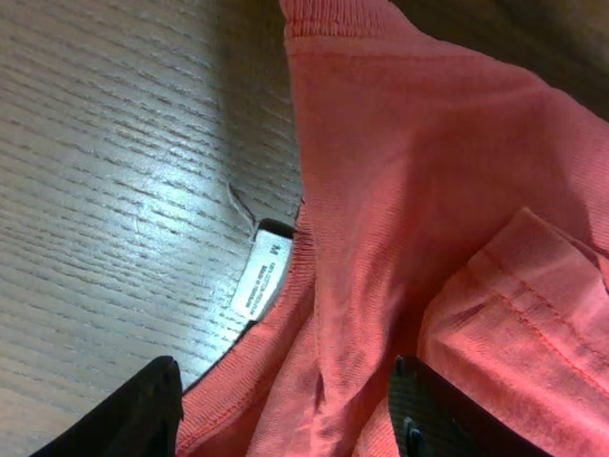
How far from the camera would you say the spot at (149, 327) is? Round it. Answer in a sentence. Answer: In this image, the depth of the spot at (149, 327) is roughly 0.14 m.
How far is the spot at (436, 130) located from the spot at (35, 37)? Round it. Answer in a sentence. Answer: A string stretched from the spot at (436, 130) to the spot at (35, 37) would measure 0.10 m.
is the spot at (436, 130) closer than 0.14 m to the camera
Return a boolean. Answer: True
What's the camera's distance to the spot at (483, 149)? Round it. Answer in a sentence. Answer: From the lens, the spot at (483, 149) is about 0.11 m away.
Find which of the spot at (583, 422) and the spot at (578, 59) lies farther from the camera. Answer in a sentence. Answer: Measured from the camera, the farther of the spot at (583, 422) and the spot at (578, 59) is the spot at (583, 422).
